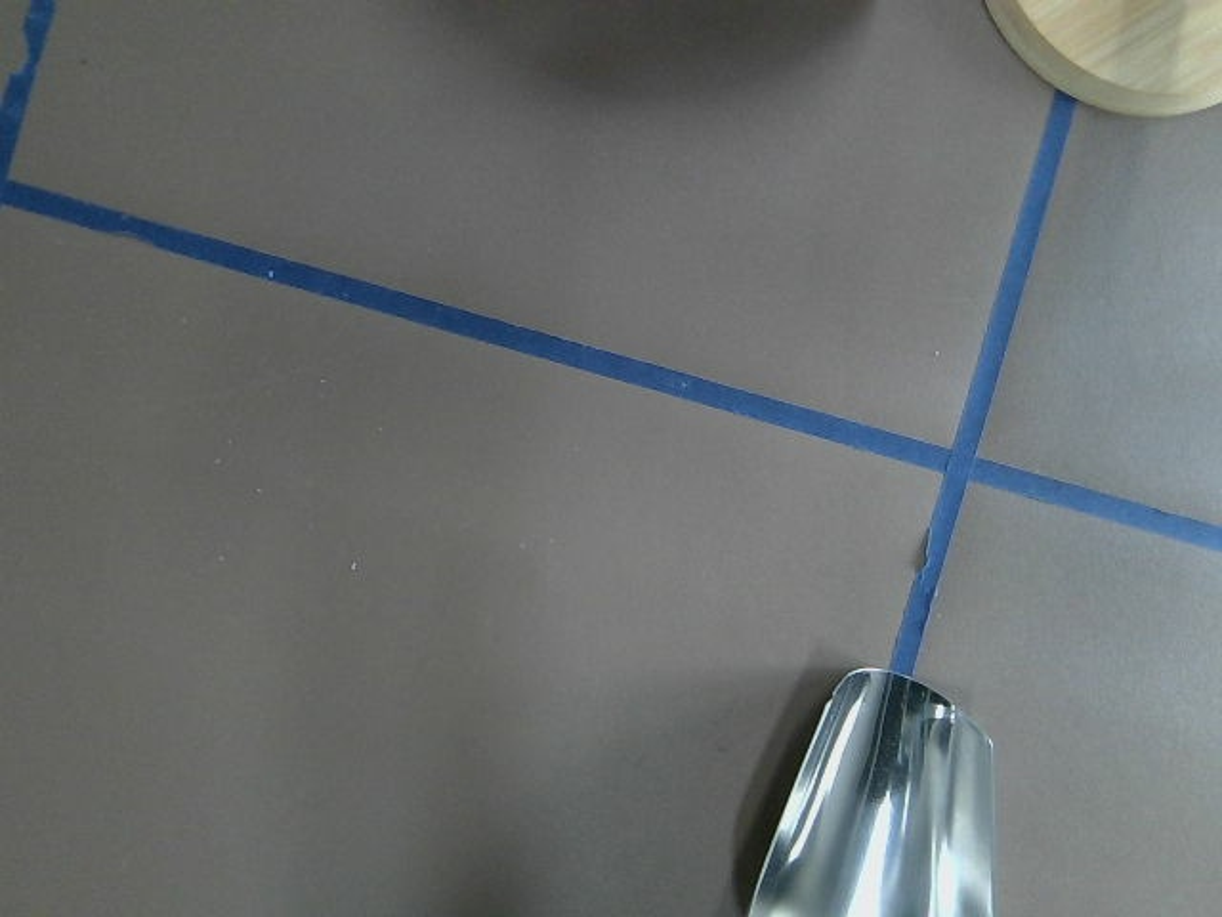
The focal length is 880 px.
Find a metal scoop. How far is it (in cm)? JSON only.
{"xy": [884, 835], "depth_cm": 34.1}
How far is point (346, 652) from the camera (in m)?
0.35
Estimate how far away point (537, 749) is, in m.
0.36
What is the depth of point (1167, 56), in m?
0.35
